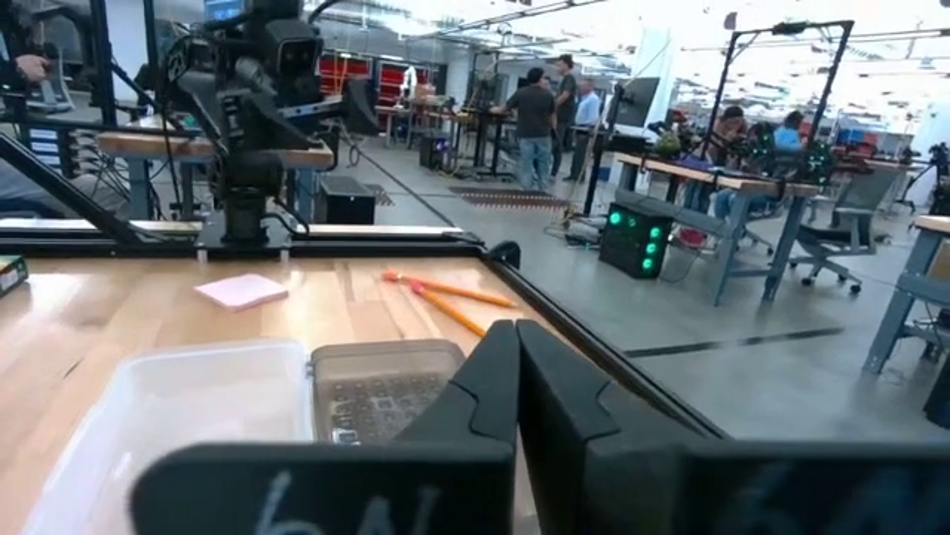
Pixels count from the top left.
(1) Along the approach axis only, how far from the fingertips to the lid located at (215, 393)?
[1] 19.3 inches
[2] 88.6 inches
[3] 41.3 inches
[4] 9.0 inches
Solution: 4
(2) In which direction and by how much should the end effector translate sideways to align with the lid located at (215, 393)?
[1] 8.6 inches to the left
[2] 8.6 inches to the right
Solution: 1
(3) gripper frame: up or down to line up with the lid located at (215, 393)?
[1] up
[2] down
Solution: 2
